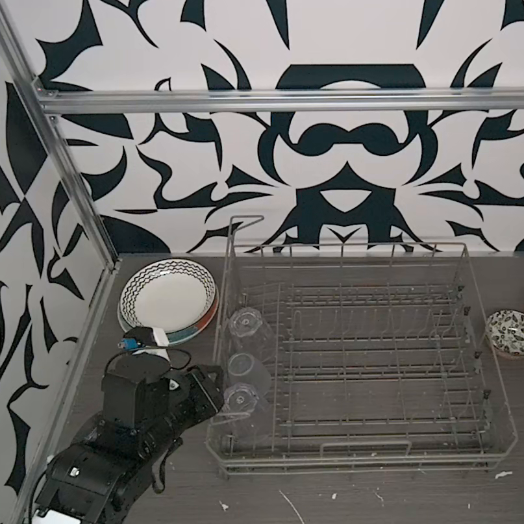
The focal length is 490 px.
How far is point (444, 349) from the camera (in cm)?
102.0
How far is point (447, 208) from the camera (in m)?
1.18
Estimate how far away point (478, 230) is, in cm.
123.0
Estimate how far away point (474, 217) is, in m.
1.20
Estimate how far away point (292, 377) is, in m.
0.96
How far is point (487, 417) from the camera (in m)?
0.87
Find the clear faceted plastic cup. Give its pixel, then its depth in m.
(302, 410), 0.987 m
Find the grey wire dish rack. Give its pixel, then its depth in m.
(343, 358), 1.000 m
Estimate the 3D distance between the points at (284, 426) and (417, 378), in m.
0.29
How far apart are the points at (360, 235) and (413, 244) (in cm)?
14.6
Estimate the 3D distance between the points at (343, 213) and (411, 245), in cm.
20.5
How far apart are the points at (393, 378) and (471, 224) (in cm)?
48.3
